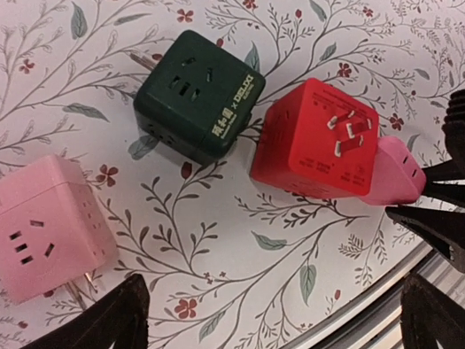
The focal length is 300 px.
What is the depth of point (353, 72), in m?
0.270
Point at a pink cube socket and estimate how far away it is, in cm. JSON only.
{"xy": [53, 237], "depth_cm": 11.0}
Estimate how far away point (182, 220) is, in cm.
19.1
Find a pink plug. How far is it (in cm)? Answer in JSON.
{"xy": [398, 178], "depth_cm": 19.3}
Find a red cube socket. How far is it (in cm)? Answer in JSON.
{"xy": [317, 145], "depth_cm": 16.8}
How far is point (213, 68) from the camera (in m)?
0.157
